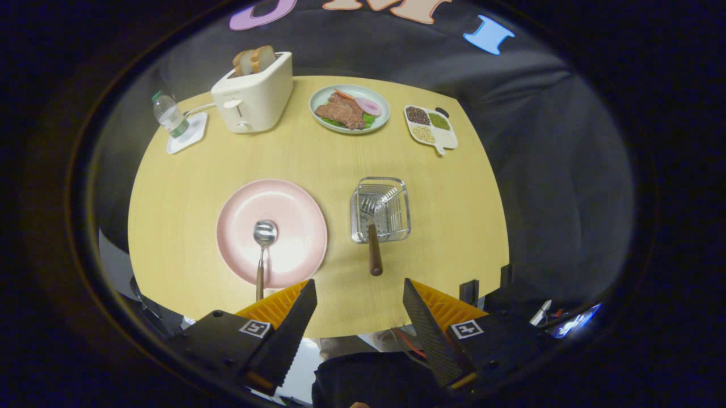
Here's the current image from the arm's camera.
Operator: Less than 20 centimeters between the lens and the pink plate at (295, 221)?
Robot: No
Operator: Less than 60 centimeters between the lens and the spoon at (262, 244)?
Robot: Yes
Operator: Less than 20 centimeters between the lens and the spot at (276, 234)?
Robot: No
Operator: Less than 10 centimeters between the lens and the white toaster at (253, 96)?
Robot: No
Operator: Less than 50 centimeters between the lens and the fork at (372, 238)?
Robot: Yes
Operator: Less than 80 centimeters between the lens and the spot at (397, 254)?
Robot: Yes
